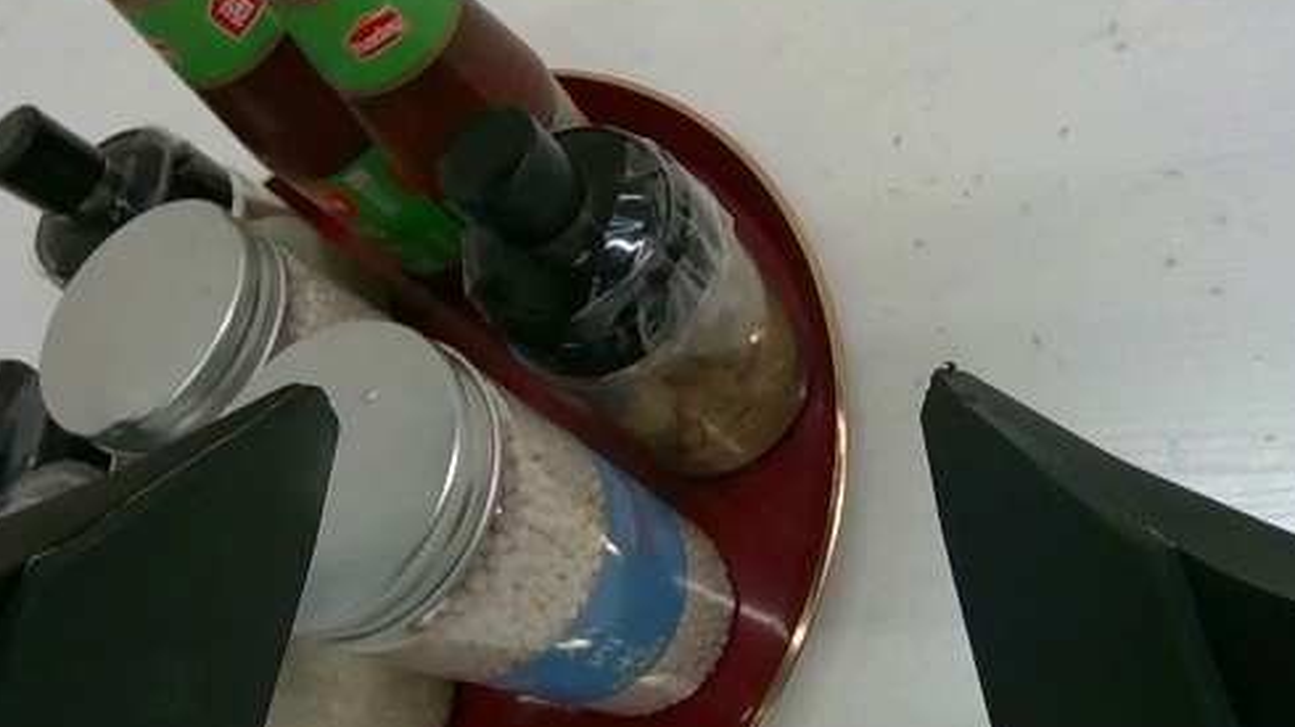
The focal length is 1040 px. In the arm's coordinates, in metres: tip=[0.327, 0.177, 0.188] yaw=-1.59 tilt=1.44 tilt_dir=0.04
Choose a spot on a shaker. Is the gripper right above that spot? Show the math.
Shaker: at (548, 548)
Going straight down, the gripper lands at: (892, 640)
Gap right in the image ≈ -0.041 m
Gap up in the image ≈ -0.002 m
Image right, in the arm's axes = (cos(yaw), sin(yaw)) = (cos(-1.59), sin(-1.59)) = (-0.019, -1.000)
Image up, in the arm's axes = (-sin(yaw), cos(yaw)) = (1.000, -0.019)
Move = gap right × image right + gap up × image up = -0.041 × (-0.019, -1.000) + (-0.002) × (1.000, -0.019) = (-0.001, 0.041) m
Goal = tip + move = (0.327, 0.177) + (-0.001, 0.041) = (0.326, 0.218) m
Distance to move = √((-0.001)² + 0.041²) = 0.041 m
Lined up (within 0.02 m)? 0.041 ≥ 0.02, so no
